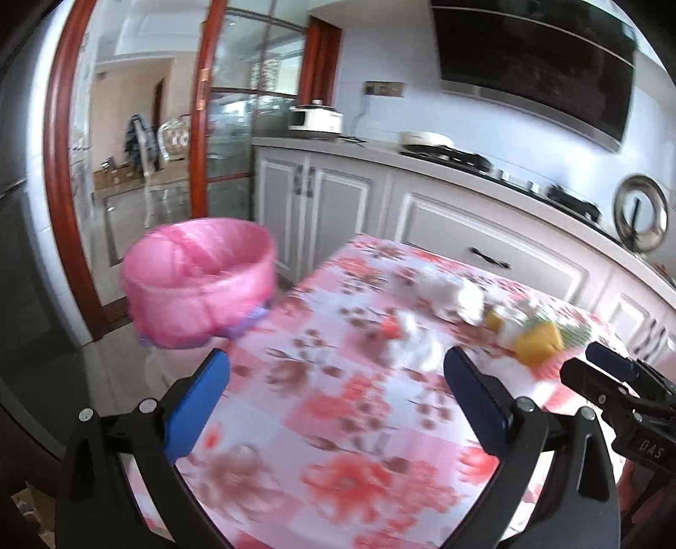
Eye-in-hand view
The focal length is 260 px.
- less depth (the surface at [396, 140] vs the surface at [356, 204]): surface at [356, 204]
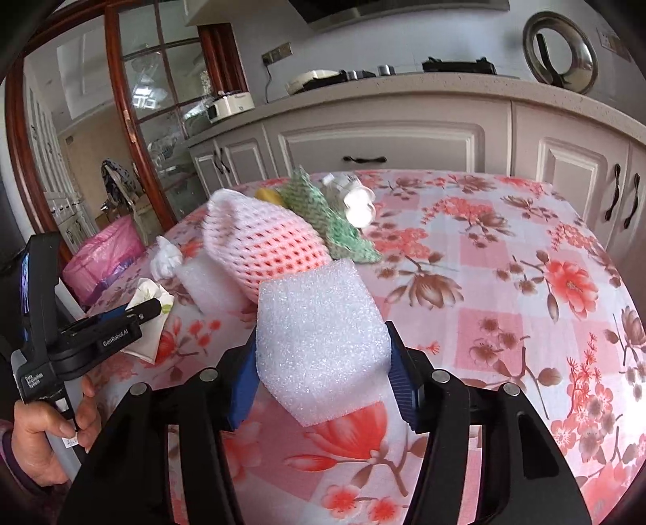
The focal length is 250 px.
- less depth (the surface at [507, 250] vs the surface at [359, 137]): surface at [507, 250]
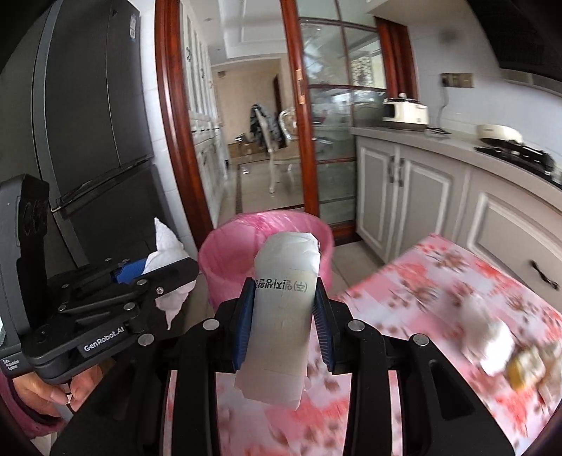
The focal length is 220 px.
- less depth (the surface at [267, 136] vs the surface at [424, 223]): surface at [424, 223]
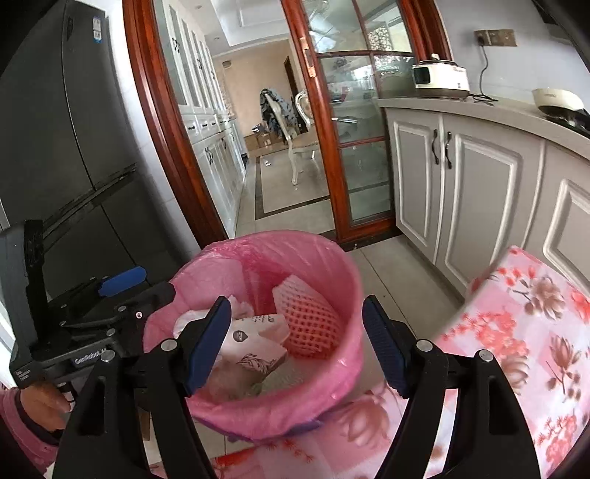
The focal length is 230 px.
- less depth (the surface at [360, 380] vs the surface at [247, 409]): surface at [247, 409]
